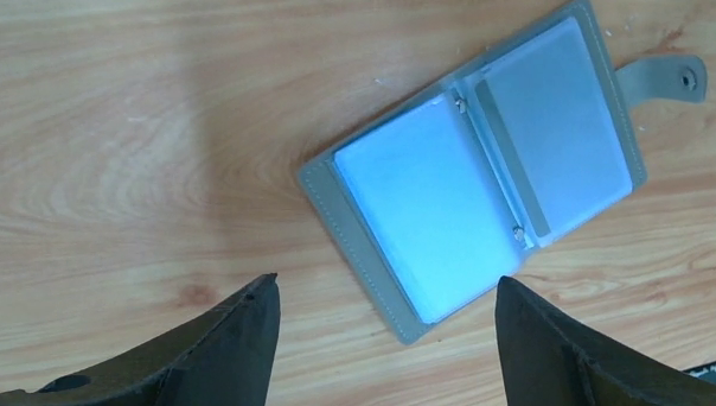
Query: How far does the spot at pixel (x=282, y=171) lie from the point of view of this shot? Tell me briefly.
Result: The camera is 23 cm from the spot at pixel (x=282, y=171).
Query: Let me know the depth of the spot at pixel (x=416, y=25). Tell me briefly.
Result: Its depth is about 23 cm.
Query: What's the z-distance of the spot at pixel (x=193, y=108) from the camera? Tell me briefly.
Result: Approximately 22 cm.
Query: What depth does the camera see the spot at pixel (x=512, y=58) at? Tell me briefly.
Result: Roughly 23 cm.
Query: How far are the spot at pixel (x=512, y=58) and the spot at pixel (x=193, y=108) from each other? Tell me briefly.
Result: Looks like 14 cm.
